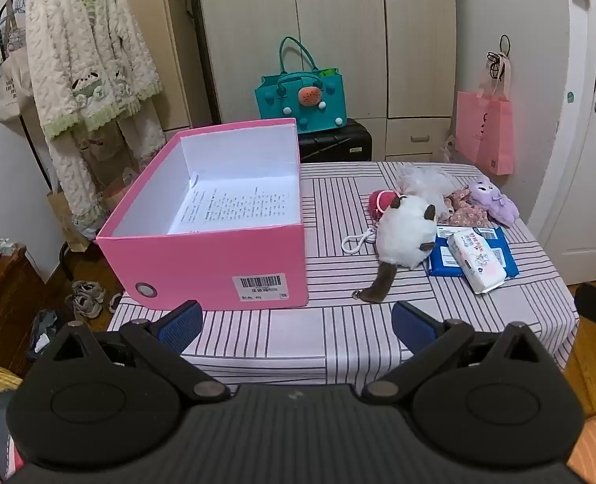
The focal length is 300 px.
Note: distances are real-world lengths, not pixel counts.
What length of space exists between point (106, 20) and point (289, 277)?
110.3 centimetres

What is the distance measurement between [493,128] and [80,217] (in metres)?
1.419

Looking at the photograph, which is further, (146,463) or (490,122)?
(490,122)

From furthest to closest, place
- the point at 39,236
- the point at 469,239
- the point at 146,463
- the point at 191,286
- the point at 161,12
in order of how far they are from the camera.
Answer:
1. the point at 39,236
2. the point at 161,12
3. the point at 469,239
4. the point at 191,286
5. the point at 146,463

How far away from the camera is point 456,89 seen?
3.454 ft

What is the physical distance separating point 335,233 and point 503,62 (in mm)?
903

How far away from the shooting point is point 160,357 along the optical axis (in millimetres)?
69

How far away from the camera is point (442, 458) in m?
0.037

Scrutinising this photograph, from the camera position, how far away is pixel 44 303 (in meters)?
1.022

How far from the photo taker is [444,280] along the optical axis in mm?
307

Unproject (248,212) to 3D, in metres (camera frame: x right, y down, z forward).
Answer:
(-0.072, -0.044, 0.427)

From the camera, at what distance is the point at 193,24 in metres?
1.015

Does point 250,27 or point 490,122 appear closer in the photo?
point 490,122

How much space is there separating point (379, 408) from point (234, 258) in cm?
20.5

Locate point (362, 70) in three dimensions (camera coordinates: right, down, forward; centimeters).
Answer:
(25.6, -66.7, 99.8)

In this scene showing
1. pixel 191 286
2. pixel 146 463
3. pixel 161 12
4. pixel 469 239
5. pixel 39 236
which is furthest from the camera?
pixel 39 236

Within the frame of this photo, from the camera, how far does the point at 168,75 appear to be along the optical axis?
39.44 inches

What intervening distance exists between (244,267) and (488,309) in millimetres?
258

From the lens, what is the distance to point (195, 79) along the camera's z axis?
1.125 meters

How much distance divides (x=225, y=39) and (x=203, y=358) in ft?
3.460

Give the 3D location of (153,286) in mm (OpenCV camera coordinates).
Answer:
(-146, 45, 273)

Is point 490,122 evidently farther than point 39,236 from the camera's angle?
No

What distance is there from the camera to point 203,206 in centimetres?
44.8
